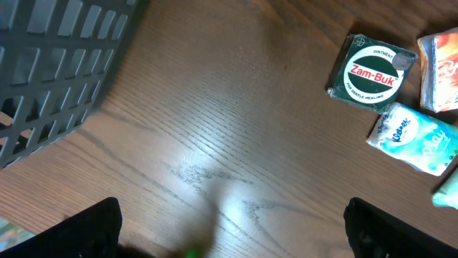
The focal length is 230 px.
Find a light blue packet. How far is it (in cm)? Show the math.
Location: (413, 137)
Opposite edges: (405, 161), (427, 115)
Apparent size = √((427 − 405)² + (161 − 115)²) = 51 px
True size ≈ 5.0 cm
Depth = focal length × true size ÷ apparent size = 230 × 5.0 ÷ 51 = 22.5 cm
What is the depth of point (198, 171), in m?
0.31
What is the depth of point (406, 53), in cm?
22.0
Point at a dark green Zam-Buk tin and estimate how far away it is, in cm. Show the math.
Location: (374, 64)
Opposite edges: (336, 62), (401, 84)
Apparent size = √((401 − 336)² + (84 − 62)²) = 69 px
True size ≈ 6.6 cm
Depth = focal length × true size ÷ apparent size = 230 × 6.6 ÷ 69 = 22.0 cm
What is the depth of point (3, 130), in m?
0.16
